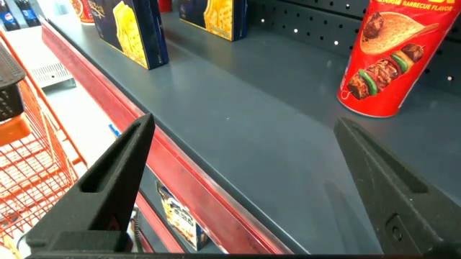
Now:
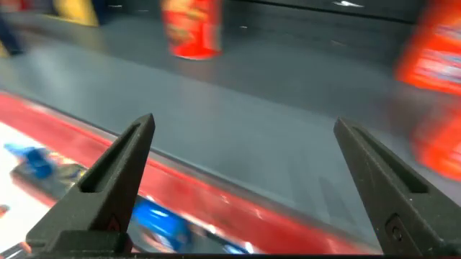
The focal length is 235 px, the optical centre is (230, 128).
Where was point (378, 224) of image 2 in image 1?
on the gripper
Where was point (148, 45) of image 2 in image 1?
[298, 81]
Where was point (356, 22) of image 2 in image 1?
out of view
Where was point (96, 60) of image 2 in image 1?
[235, 90]
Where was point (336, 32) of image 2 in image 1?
out of view
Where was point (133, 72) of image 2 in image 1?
[285, 123]
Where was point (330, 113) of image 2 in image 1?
out of view
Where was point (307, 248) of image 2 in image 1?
out of view
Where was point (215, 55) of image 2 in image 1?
[401, 120]
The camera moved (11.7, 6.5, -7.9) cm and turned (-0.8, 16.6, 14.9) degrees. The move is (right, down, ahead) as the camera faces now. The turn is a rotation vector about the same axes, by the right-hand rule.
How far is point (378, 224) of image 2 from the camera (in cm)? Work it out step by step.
Match in image 1: it moves with the camera, so can't triangulate
Estimated depth ≈ 8.7 cm
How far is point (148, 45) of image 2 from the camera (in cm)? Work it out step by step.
Match in image 1: (298, 81)
Lens distortion: small
Without the rotation = (298, 81) rotated by (0.8, -16.6, -14.9) degrees = (215, 72)
Shift in x = 215 - 148 = 67 px
Pixels from centre = 215 - 230 = -15 px
Depth = (focal length * move right - pixels from centre * move ahead) / shift = (235 * 11.7 - (-15) * (-7.9)) / 67 = (2749.5 - 118.5) / 67 = 2631 / 67 = 39.3 cm
